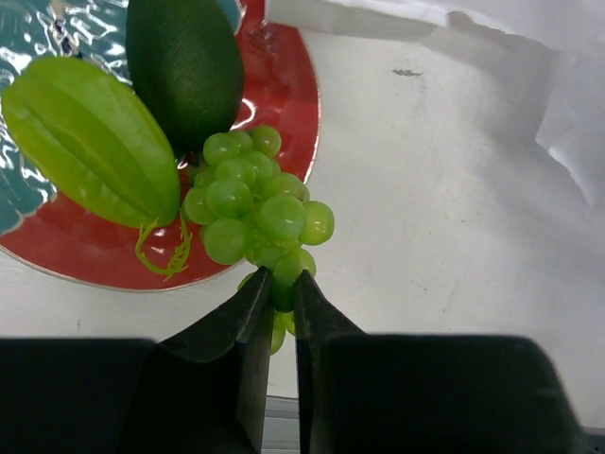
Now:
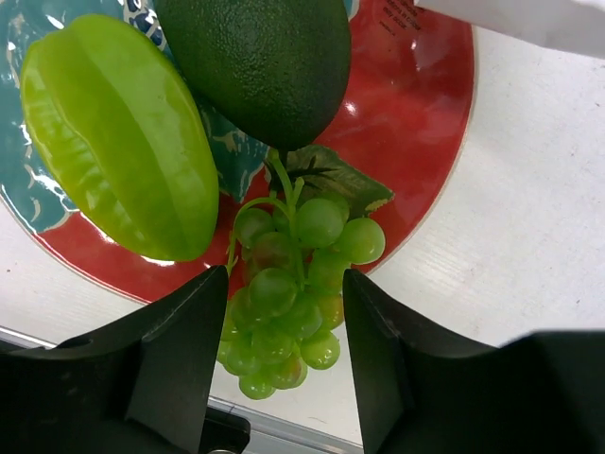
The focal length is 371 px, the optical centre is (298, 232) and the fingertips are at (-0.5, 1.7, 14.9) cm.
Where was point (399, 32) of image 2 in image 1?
[262, 55]
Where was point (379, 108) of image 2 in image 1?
[259, 106]
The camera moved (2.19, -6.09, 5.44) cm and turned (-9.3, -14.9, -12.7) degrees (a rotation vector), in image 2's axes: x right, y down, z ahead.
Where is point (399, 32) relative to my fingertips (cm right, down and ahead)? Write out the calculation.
In image 1: (262, 55)
Lens distortion: small
Corrected for the turn = (262, 55) rotated by (9.3, 14.9, 12.7) degrees = (412, -24)
Shift in y = -24 - 32 = -56 px
Pixels from centre = -24 - 232 = -256 px
Depth = (focal length * move down - pixels from centre * move ahead) / shift = (371 * (-6.09) - (-256) * 5.44) / (-56) = (-2259.39 - (-1392.64)) / (-56) = -866.75 / (-56) = 15.5 cm
Right of the camera ~ 4.3 cm
Down from the camera ~ -8.5 cm
Offset = (right, down, depth) - fingertips = (4.3, -8.5, 15.5) - (-0.5, 1.7, 14.9) = (4.8, -10.2, 0.6) cm
If I closed now, would that point be between the fingertips? no
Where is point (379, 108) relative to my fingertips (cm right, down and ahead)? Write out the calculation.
In image 1: (259, 106)
Lens distortion: small
Corrected for the turn = (259, 106) rotated by (9.3, 14.9, 12.7) degrees = (395, 37)
Shift in y = 37 - 108 = -71 px
Pixels from centre = 37 - 232 = -195 px
Depth = (focal length * move down - pixels from centre * move ahead) / shift = (371 * (-6.09) - (-195) * 5.44) / (-71) = (-2259.39 - (-1060.8)) / (-71) = -1198.59 / (-71) = 16.9 cm
Right of the camera = (x - centre x) * depth / focal length = (379 - 298) * 16.9 / 371 = 3.7 cm
Down from the camera = (y - centre y) * depth / focal length = (108 - 232) * 16.9 / 371 = -5.6 cm
Offset = (right, down, depth) - fingertips = (3.7, -5.6, 16.9) - (-0.5, 1.7, 14.9) = (4.2, -7.3, 2.0) cm
If I closed now, would that point be between the fingertips? no
